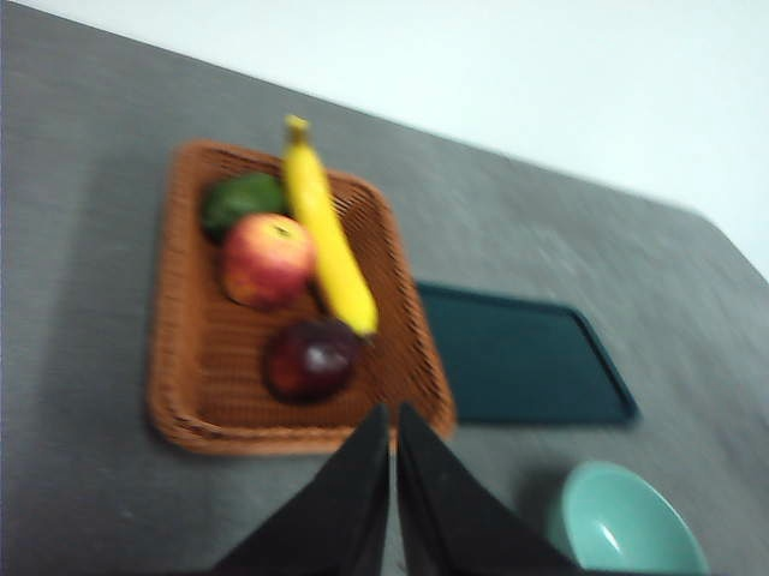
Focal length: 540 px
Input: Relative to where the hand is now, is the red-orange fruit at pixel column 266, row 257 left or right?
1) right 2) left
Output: 2
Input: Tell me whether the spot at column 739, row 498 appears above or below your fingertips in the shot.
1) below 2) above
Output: 1
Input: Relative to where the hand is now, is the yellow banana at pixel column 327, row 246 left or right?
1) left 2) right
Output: 1
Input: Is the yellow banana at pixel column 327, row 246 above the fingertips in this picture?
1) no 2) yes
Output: 2
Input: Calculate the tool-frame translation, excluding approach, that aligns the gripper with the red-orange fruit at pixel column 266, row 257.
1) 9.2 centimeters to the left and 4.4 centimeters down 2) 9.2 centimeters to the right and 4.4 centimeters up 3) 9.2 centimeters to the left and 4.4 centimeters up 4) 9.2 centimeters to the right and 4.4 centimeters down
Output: 1
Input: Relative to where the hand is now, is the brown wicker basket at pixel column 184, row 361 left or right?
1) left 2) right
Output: 1
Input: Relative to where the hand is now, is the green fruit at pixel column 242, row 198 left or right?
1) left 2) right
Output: 1
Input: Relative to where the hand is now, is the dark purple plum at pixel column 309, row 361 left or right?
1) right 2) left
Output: 2
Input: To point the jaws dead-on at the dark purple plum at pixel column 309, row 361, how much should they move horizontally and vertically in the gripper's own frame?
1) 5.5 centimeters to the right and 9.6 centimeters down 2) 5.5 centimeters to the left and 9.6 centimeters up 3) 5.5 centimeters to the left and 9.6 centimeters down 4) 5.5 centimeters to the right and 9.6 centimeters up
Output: 3
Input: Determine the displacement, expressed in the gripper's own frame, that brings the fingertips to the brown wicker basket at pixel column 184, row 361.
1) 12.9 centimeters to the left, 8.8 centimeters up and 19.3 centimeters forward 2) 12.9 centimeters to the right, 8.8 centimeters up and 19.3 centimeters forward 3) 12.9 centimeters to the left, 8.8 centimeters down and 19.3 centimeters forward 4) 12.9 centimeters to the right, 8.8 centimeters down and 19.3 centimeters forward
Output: 3
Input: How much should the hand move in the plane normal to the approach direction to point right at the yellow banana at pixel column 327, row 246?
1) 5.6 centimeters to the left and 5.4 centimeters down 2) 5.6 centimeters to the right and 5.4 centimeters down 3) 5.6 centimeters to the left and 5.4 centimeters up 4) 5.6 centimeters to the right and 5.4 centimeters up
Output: 1
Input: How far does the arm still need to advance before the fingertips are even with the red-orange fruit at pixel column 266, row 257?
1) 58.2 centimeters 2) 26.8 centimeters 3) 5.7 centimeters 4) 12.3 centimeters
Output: 2
